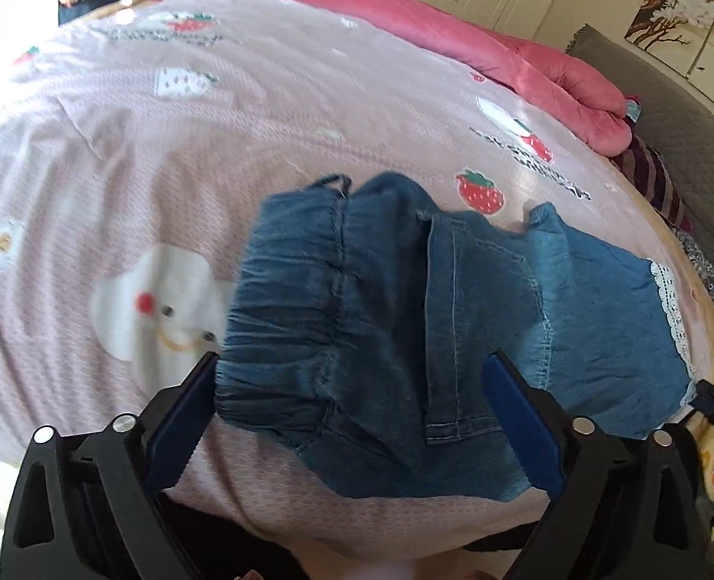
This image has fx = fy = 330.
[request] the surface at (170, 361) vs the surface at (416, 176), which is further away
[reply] the surface at (416, 176)
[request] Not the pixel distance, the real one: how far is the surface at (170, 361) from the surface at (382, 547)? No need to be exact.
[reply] roughly 13 cm
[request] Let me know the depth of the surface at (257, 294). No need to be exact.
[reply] roughly 10 cm
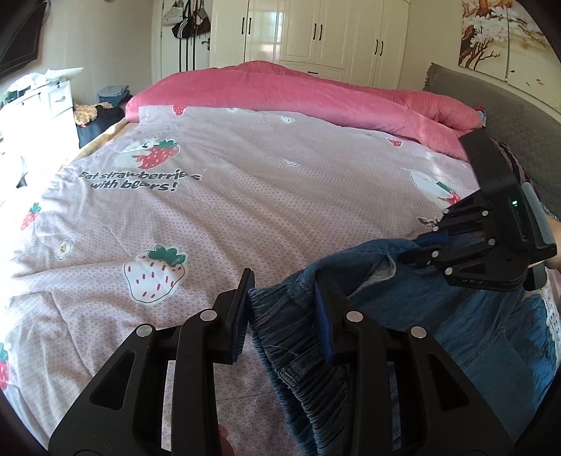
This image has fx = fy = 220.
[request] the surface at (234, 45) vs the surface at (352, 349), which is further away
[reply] the surface at (234, 45)
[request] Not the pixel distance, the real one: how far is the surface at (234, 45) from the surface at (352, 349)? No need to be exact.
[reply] roughly 269 cm
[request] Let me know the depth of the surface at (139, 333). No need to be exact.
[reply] roughly 6 cm
